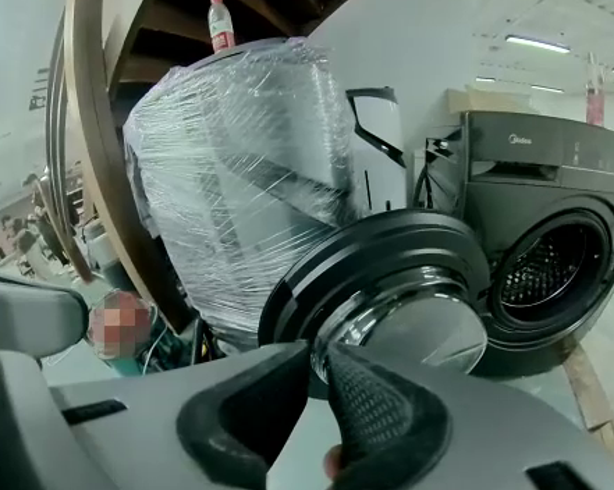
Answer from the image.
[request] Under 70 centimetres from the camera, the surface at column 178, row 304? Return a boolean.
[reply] False
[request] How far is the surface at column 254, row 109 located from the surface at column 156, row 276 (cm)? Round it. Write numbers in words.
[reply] Ninety-seven centimetres.
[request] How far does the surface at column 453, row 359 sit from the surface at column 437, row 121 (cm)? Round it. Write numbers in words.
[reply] One hundred seventy-two centimetres.
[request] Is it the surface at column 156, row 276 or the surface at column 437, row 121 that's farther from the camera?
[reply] The surface at column 437, row 121.
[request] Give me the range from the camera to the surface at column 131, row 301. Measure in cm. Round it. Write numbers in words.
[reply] Seventy centimetres.
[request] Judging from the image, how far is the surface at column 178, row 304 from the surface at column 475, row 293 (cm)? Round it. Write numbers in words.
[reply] One hundred thirty-two centimetres.
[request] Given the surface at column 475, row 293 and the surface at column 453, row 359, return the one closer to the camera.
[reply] The surface at column 453, row 359.
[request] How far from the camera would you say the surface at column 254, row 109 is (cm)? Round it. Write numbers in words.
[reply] Forty centimetres.
